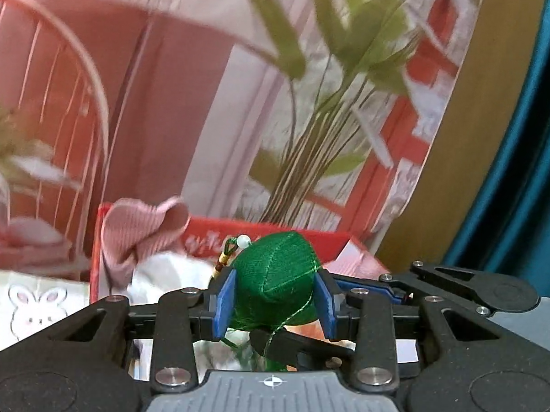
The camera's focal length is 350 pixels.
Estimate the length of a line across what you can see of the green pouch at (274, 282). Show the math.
Real size ≈ 4.2 cm
Edge pixels: (272, 331), (277, 233)
Apparent size = sqrt((277 - 272)^2 + (331 - 233)^2) = 98 px
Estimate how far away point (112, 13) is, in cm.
30.0
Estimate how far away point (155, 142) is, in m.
0.393
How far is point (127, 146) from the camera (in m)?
0.380
